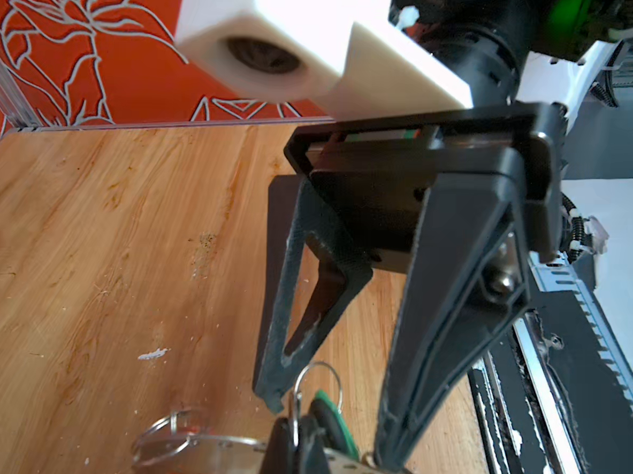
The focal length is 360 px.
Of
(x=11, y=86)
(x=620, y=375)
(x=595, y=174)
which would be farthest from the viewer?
(x=11, y=86)

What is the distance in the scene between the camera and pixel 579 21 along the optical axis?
17.1 centimetres

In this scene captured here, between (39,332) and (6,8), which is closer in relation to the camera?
(39,332)

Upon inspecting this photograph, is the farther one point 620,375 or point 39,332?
point 39,332

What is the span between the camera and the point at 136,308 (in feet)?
1.25

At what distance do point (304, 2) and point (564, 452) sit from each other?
35.4 centimetres

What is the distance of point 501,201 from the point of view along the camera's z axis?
4.06 inches

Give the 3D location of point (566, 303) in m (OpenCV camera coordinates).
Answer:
(0.241, 0.061, 0.369)

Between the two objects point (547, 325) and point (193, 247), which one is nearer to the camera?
point (547, 325)

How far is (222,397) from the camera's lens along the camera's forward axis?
1.047 feet

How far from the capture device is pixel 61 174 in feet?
1.76

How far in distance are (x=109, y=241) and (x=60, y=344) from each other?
5.15 inches

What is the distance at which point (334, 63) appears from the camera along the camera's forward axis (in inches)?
3.09

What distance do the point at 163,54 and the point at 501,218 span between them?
2.200 feet

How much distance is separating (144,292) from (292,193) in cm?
31.7

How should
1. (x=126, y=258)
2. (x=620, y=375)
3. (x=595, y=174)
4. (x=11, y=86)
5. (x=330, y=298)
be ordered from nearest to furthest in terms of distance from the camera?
(x=330, y=298) → (x=620, y=375) → (x=126, y=258) → (x=595, y=174) → (x=11, y=86)

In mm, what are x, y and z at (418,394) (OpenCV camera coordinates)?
(29, 43, 108)

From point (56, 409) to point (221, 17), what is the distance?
1.244 ft

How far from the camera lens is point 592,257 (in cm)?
40.3

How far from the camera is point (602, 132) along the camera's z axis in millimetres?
539

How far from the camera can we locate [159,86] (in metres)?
0.65

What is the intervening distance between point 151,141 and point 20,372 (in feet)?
1.21

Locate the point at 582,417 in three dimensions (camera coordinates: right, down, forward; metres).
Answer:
(0.212, 0.135, 0.306)
